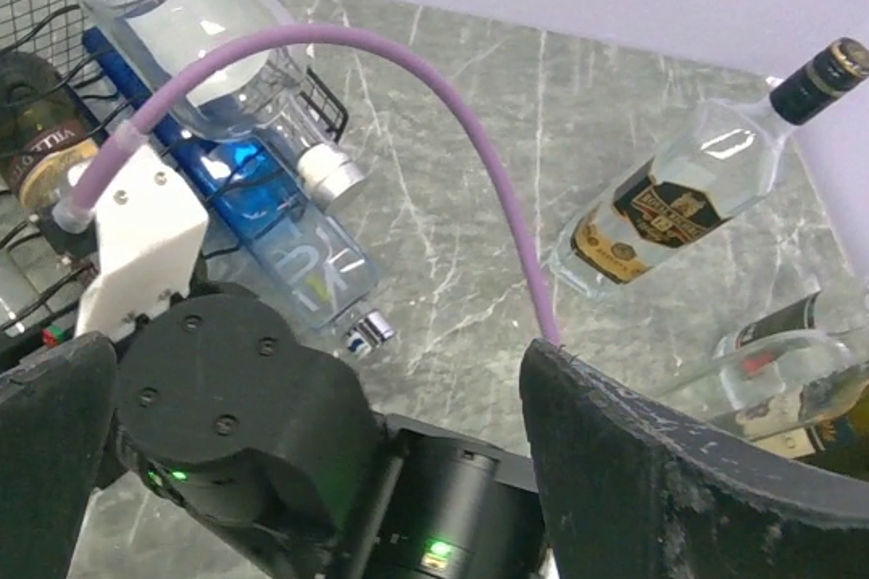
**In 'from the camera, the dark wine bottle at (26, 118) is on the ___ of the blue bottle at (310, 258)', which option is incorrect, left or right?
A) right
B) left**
A) right

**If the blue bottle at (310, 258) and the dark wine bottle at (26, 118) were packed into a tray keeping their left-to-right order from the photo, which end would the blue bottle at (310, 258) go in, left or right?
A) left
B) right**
B) right

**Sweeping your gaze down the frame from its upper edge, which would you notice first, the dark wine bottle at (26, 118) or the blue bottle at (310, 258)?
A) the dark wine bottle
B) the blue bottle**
A) the dark wine bottle

